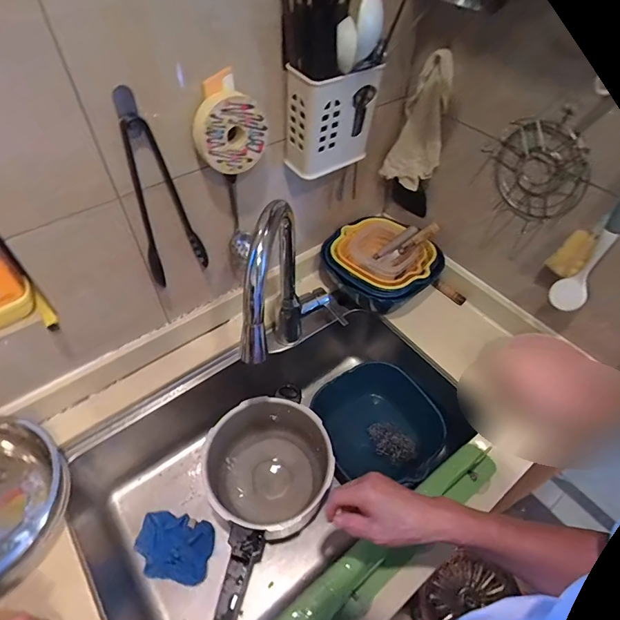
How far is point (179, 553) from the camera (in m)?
0.745
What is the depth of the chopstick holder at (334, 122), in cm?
64.5
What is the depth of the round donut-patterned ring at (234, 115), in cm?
56.7
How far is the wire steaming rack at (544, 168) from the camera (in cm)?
65.3
